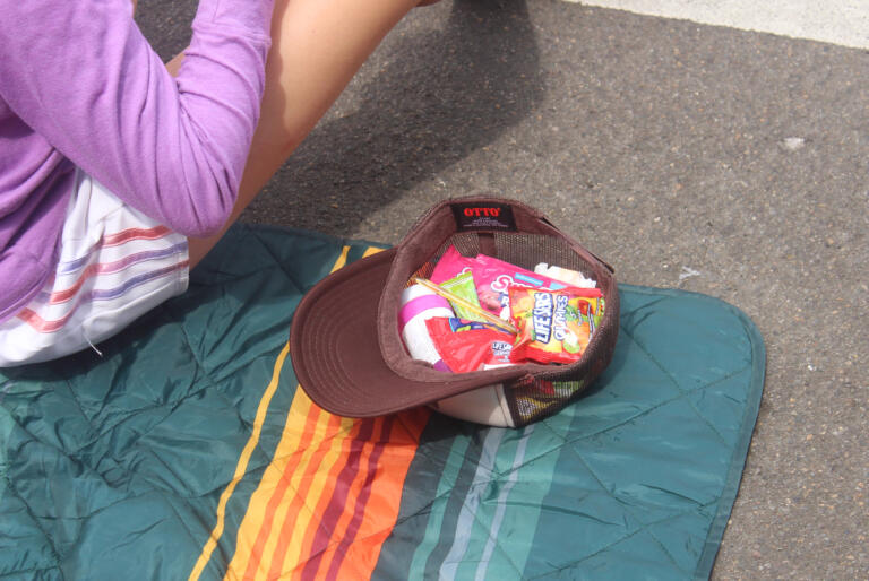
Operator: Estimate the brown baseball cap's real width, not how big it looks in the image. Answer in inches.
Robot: 6 in.
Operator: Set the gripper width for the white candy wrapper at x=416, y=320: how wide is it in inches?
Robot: 2 in.
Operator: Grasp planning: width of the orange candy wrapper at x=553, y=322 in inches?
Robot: 3 in.
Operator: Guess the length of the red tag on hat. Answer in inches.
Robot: 2 in.
